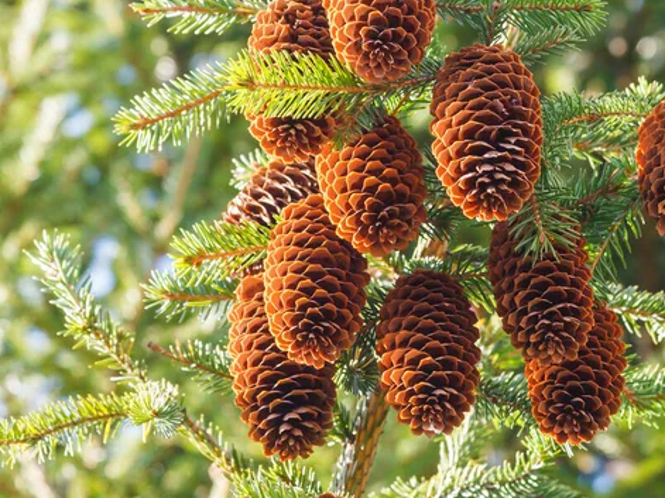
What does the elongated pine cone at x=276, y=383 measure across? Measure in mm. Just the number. 50
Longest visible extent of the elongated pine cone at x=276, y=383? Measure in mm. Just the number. 88
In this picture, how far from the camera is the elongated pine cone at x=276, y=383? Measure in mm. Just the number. 770
